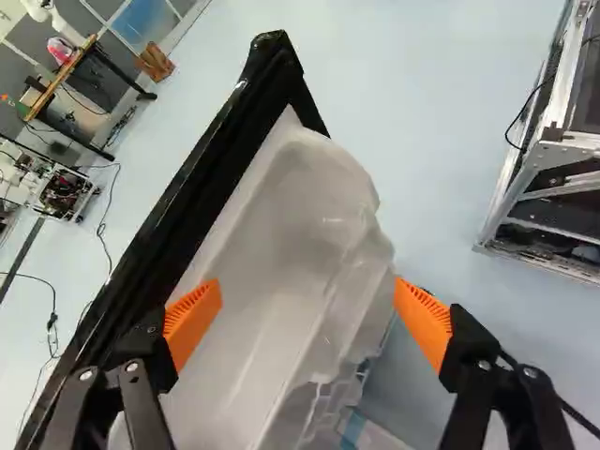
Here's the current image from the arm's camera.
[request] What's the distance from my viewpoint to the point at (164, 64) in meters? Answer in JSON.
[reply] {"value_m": 2.63}
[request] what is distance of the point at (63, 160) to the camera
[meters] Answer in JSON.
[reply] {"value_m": 2.57}
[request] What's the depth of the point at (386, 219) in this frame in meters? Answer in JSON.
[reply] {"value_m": 0.91}
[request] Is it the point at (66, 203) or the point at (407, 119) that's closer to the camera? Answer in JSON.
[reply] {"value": "point at (407, 119)"}
